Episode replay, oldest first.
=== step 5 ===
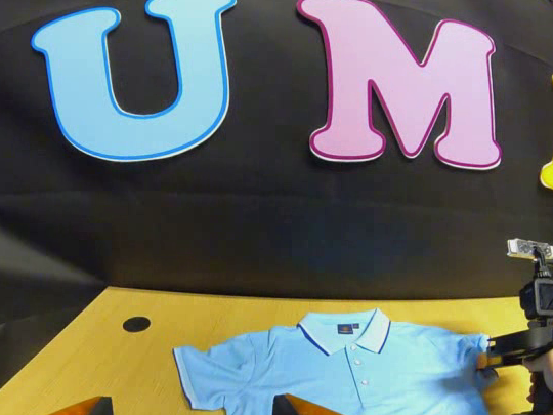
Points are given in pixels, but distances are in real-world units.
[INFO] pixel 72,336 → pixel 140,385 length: 19.8 cm
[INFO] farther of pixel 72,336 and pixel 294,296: pixel 294,296
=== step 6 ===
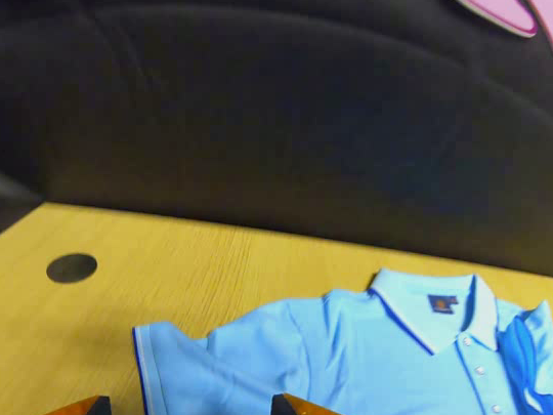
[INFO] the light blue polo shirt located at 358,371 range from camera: 21.5 cm
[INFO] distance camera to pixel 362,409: 18.3 cm
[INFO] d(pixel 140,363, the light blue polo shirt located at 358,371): 16.1 cm
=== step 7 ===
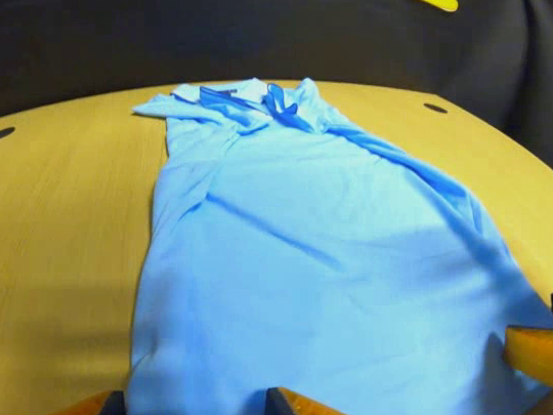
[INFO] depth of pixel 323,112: 47.2 cm
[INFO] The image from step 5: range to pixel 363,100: 44.6 cm
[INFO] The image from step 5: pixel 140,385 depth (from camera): 37.6 cm
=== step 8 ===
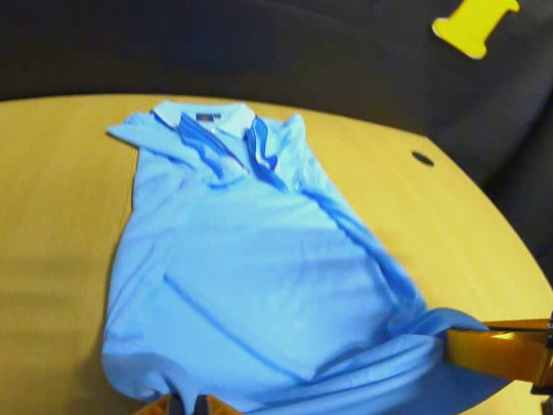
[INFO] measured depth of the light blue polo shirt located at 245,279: 29.7 cm
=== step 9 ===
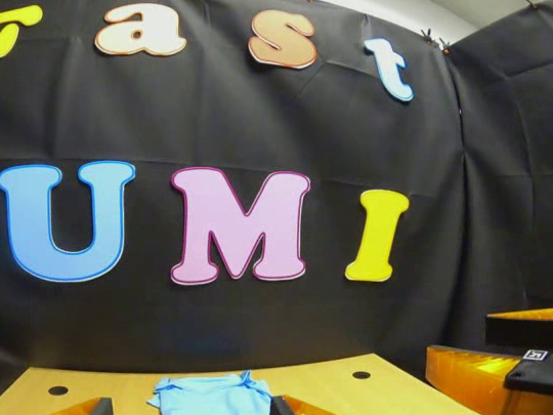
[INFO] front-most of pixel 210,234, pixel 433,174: pixel 210,234
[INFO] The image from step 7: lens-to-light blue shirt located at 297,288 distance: 20.5 cm
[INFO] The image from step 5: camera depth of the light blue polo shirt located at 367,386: 40.3 cm
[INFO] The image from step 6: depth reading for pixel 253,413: 16.7 cm
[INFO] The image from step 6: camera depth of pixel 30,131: 25.8 cm
